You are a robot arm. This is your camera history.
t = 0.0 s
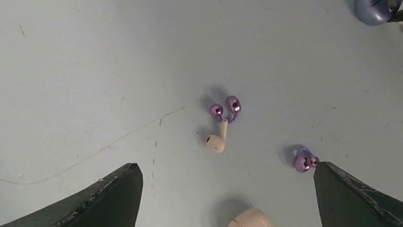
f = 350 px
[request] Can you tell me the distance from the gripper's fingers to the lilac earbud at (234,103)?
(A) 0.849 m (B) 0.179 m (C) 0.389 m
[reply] B
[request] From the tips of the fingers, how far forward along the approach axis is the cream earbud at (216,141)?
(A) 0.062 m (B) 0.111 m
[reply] B
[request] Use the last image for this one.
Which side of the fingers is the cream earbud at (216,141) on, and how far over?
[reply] left 0.012 m
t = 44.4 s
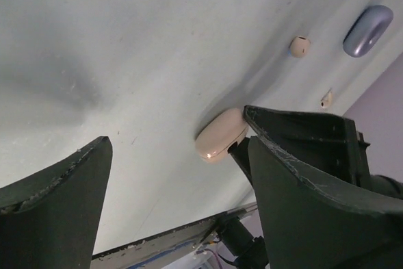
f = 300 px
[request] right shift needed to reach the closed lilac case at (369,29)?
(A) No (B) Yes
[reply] B
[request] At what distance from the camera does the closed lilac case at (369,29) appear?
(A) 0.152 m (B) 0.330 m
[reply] B
